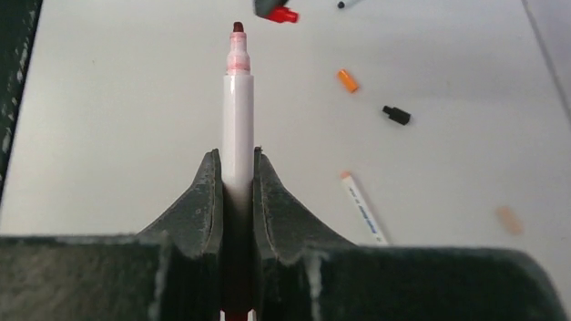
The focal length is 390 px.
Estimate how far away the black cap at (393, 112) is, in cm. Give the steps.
True size ≈ 3.6 cm
Edge pixels: (382, 107), (409, 121)
Size in the image = sqrt((409 - 382)^2 + (121 - 107)^2) = 30 px
Depth = focal length * true size / size in the image = 390 * 3.6 / 30 = 46.8 cm
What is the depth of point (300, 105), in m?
0.473
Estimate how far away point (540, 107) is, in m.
0.542
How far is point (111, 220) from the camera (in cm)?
38.2
